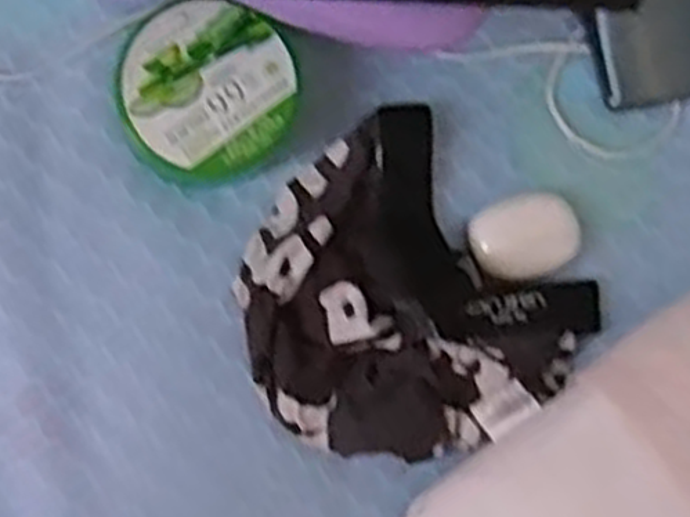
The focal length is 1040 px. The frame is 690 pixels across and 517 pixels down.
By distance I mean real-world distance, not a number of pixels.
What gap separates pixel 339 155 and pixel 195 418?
0.164 m

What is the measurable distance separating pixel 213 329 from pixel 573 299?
0.648 feet

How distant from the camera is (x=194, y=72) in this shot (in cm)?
53.8

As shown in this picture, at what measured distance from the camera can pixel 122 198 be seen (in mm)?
573

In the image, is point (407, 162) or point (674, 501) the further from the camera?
point (407, 162)

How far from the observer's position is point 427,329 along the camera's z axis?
0.556 m

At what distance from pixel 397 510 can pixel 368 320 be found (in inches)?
4.14

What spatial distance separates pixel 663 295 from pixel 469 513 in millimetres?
170

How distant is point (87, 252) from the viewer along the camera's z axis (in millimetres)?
566

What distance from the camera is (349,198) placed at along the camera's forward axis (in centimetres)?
57.2

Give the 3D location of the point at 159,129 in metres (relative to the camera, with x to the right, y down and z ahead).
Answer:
(-0.097, -0.068, 0.533)

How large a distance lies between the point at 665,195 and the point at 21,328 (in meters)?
0.371

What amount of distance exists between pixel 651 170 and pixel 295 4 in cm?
24.9

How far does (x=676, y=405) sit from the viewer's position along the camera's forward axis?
535 millimetres

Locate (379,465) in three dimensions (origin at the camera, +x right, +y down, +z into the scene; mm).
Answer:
(17, 110, 569)

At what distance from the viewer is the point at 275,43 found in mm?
544

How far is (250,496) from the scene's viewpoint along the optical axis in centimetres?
55.7

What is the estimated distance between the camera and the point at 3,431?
0.546 m

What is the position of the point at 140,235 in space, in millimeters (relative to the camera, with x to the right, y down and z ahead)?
(-114, -13, 571)
